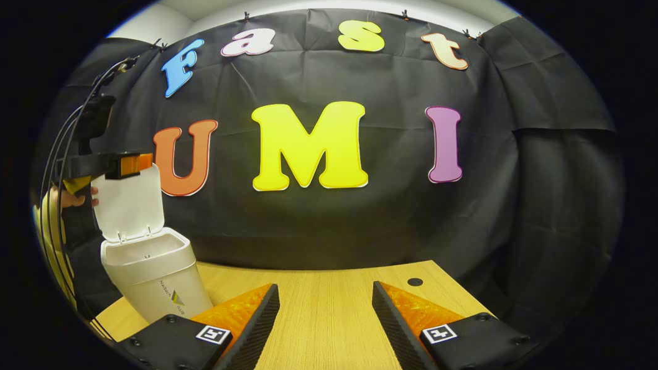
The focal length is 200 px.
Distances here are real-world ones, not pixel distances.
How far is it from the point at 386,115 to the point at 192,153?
0.686 meters

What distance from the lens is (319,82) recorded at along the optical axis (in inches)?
22.70

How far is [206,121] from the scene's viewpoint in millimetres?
585

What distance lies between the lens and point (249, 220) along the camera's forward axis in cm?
61.3

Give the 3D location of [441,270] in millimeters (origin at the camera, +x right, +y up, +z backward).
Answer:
(417, -350, -581)

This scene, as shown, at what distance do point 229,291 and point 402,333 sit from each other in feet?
2.075

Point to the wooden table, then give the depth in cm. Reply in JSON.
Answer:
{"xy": [326, 347], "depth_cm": 29.3}

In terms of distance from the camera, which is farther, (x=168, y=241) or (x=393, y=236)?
(x=393, y=236)

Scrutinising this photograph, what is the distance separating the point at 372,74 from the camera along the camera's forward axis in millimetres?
572

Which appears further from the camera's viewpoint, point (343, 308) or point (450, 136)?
point (450, 136)

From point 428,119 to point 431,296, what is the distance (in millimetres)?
644

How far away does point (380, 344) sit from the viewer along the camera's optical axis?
29.4 centimetres

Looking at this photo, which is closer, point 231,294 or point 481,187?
point 231,294

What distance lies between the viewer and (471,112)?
57.7 cm

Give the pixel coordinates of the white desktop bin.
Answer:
(155, 279)

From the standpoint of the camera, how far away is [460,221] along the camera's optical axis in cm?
62.3

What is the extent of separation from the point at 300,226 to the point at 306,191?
0.128 meters

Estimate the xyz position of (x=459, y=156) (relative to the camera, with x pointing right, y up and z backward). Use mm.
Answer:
(464, 124, -592)

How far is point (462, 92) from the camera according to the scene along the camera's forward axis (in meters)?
0.572
